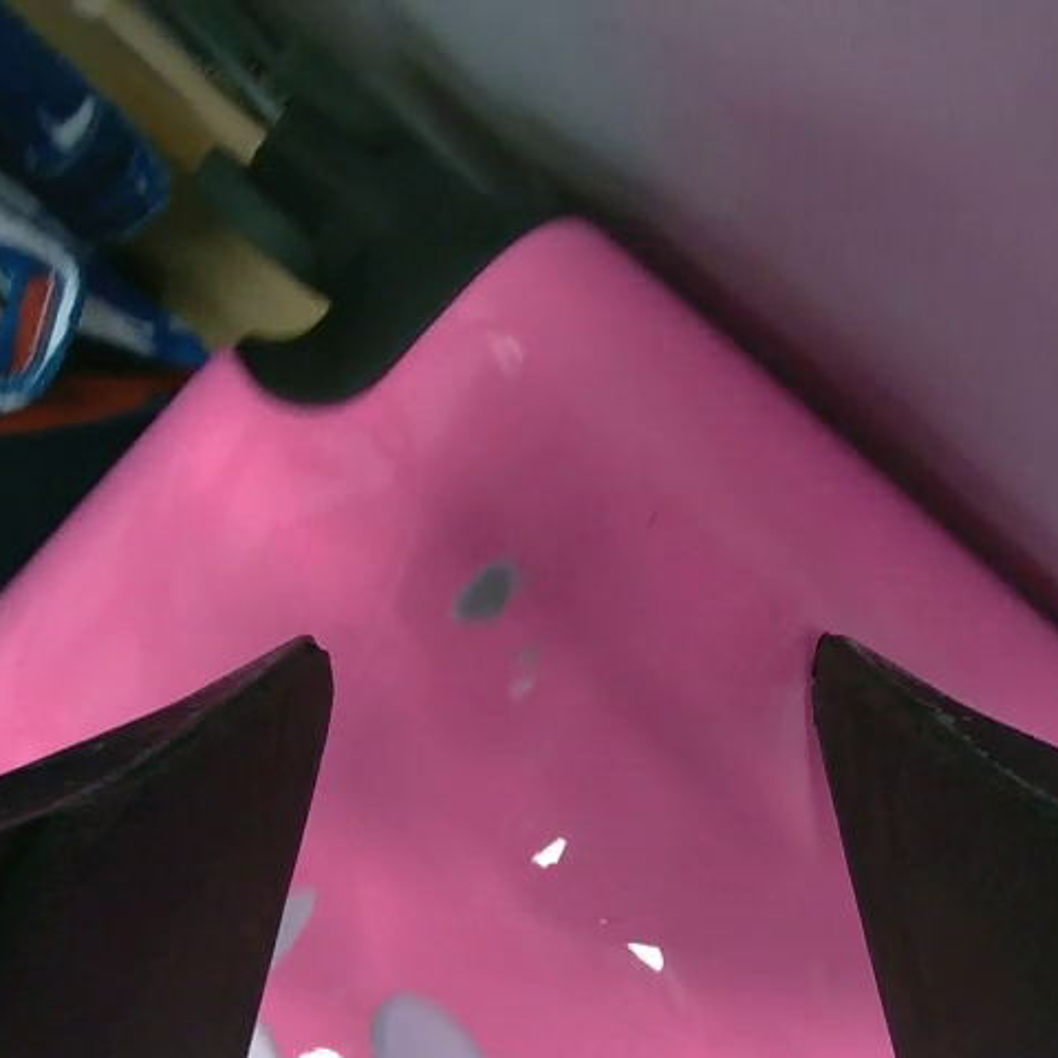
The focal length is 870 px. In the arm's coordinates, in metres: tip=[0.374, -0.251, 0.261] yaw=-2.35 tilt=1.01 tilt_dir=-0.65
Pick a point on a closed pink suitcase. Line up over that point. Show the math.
Closed pink suitcase: at (616, 554)
Where the gripper would land: (599, 653)
Error right in the picture ≈ 0.004 m
Error up in the picture ≈ 0.020 m
Picture right, in the arm's axes = (cos(yaw), sin(yaw)) = (cos(-2.35), sin(-2.35)) = (-0.703, -0.711)
Picture up, in the arm's axes = (-sin(yaw), cos(yaw)) = (0.711, -0.703)
Move = error right × picture right + error up × picture up = 0.004 × (-0.703, -0.711) + 0.020 × (0.711, -0.703) = (0.011, -0.017) m
New position = tip + move = (0.374, -0.251) + (0.011, -0.017) = (0.385, -0.268) m
Distance to move = √(0.011² + (-0.017)²) = 0.02025 m
Lined up before moving (within 0.02 m)? 0.02025 ≥ 0.02, so no
